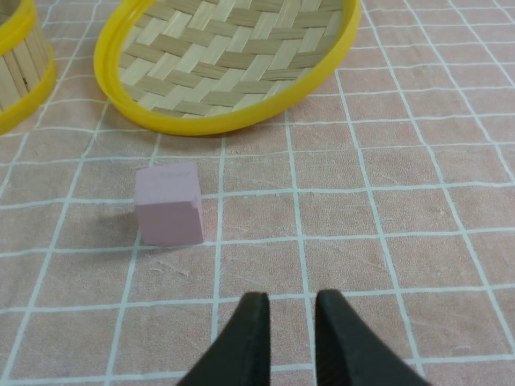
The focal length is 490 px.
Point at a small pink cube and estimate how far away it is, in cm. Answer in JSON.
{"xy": [168, 203], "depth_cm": 26.2}
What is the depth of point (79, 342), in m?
0.241
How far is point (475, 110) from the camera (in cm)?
37.4
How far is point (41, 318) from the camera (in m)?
0.251
